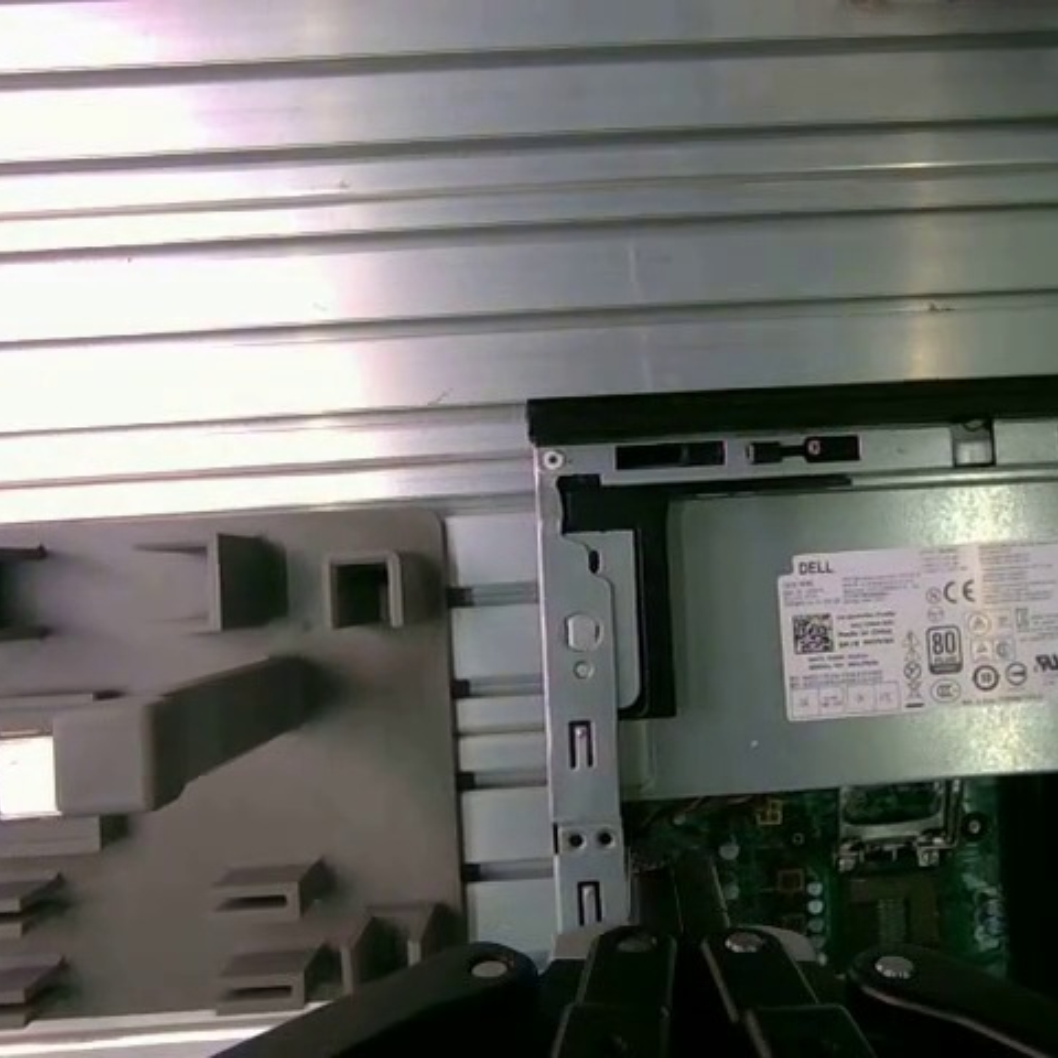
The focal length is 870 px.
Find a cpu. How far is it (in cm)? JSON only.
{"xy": [20, 779], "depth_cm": 35.4}
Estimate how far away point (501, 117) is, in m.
0.389
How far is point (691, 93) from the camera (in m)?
0.391
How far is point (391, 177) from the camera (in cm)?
38.7
